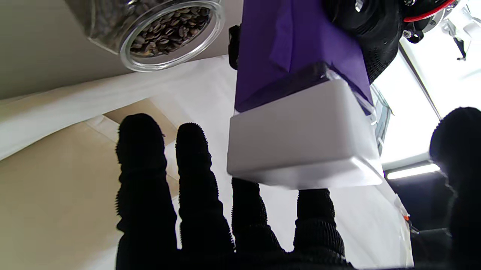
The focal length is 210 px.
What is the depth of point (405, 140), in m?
2.016
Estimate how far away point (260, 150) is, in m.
0.087
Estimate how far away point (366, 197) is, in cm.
78.0
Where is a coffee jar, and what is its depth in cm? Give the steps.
Pixel: (158, 32)
Edges: (85, 35), (217, 35)
Apparent size = 217 - 85 = 132 px
True size ~ 11.0 cm
Distance = focal length * true size / apparent size = 210 * 11.0 / 132 = 17.5 cm
